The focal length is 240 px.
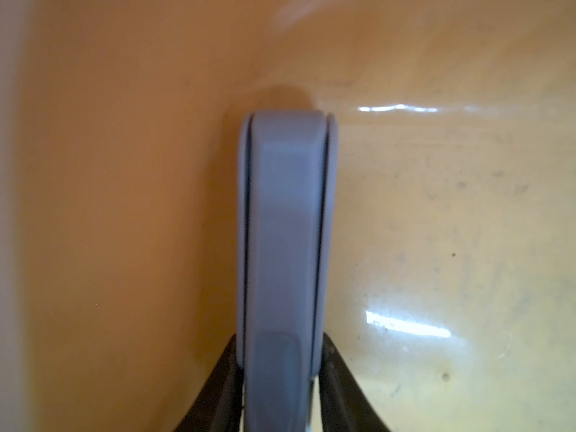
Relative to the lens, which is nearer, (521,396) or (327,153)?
(327,153)

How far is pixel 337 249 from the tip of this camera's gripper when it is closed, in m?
0.044

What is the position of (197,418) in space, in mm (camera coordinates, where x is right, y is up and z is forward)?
(-22, -46, 59)

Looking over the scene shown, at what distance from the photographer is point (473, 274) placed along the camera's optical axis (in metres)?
0.101

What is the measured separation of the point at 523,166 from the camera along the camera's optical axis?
93 millimetres

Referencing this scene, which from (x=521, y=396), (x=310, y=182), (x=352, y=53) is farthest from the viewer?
(x=521, y=396)

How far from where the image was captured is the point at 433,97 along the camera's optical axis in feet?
0.291

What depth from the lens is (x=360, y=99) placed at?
0.090 m

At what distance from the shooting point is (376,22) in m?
0.085

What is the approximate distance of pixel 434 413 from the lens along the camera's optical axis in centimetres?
11.3

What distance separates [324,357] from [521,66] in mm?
114

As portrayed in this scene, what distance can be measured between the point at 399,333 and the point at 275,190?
0.084m

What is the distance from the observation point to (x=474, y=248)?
9.9cm

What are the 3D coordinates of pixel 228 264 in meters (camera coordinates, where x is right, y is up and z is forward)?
(-0.026, -0.019, 0.103)

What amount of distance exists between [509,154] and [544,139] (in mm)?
12

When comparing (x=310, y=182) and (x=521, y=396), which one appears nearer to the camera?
(x=310, y=182)

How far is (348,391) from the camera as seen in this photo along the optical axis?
6.7 centimetres

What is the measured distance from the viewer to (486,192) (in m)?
0.095

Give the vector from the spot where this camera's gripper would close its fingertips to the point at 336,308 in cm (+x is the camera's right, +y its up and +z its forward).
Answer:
(2.5, 1.2, 0.9)

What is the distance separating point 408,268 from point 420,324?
0.080 ft

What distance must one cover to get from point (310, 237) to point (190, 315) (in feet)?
0.248

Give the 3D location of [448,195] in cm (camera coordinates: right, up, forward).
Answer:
(6.1, 0.7, 9.6)

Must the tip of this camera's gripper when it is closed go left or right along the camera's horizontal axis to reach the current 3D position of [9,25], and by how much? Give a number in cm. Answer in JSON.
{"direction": "left", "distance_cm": 10.3}

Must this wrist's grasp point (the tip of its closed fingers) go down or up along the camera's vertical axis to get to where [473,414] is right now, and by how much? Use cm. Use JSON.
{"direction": "down", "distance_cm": 3.4}

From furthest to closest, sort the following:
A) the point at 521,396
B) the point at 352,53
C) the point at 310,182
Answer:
the point at 521,396 → the point at 352,53 → the point at 310,182

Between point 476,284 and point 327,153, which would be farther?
point 476,284

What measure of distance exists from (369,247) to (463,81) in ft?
0.211
